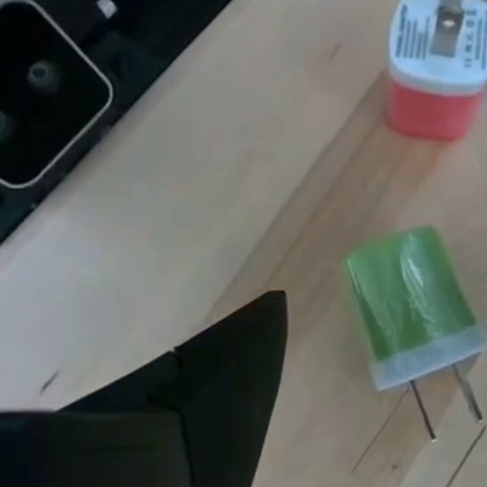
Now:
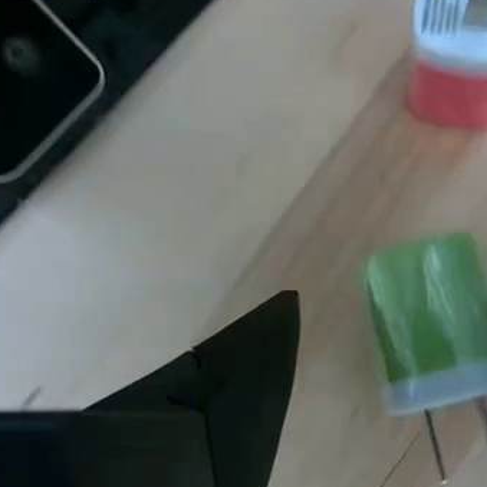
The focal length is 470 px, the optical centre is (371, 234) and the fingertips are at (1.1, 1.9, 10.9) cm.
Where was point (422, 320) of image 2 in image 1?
[401, 304]
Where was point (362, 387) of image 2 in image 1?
[351, 363]
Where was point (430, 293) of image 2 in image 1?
[406, 281]
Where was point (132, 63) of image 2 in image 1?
[137, 80]
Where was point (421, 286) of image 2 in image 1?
[399, 276]
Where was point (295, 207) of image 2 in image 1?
[286, 209]
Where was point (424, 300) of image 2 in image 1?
[402, 288]
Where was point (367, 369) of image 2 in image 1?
[356, 351]
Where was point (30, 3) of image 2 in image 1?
[52, 31]
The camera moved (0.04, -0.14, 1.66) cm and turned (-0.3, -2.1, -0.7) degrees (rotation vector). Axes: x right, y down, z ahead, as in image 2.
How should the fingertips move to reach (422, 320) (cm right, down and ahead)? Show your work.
Same point in image 1: (401, 304)
Lens distortion: small
Without the rotation = (401, 304) rotated by (0.3, 2.1, 0.7) degrees = (417, 302)
Parallax in y = 302 - 320 = -18 px
Pixels from centre = 302 - 234 = 68 px
Depth = (focal length * move down - pixels from centre * move ahead) / parallax = (470 * (-0.14) - 68 * 1.66) / (-18) = (-65.8 - 112.88) / (-18) = -178.68 / (-18) = 9.9 cm
Right of the camera = (x - centre x) * depth / focal length = (422 - 371) * 9.9 / 470 = 1.1 cm
Down from the camera = (y - centre y) * depth / focal length = (320 - 234) * 9.9 / 470 = 1.8 cm
Offset = (right, down, depth) - fingertips = (1.1, 1.8, 9.9) - (1.1, 1.9, 10.9) = (0.0, -0.1, -1.0) cm
Between the fingers? yes
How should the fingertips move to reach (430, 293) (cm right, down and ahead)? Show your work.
Same point in image 1: (406, 281)
Lens distortion: small
Without the rotation = (406, 281) rotated by (0.3, 2.1, 0.7) degrees = (423, 279)
Parallax in y = 279 - 293 = -14 px
Pixels from centre = 279 - 234 = 45 px
Depth = (focal length * move down - pixels from centre * move ahead) / parallax = (470 * (-0.14) - 45 * 1.66) / (-14) = (-65.8 - 74.7) / (-14) = -140.5 / (-14) = 10.0 cm
Right of the camera = (x - centre x) * depth / focal length = (430 - 371) * 10.0 / 470 = 1.3 cm
Down from the camera = (y - centre y) * depth / focal length = (293 - 234) * 10.0 / 470 = 1.3 cm
Offset = (right, down, depth) - fingertips = (1.3, 1.3, 10.0) - (1.1, 1.9, 10.9) = (0.2, -0.6, -0.9) cm
Between the fingers? yes
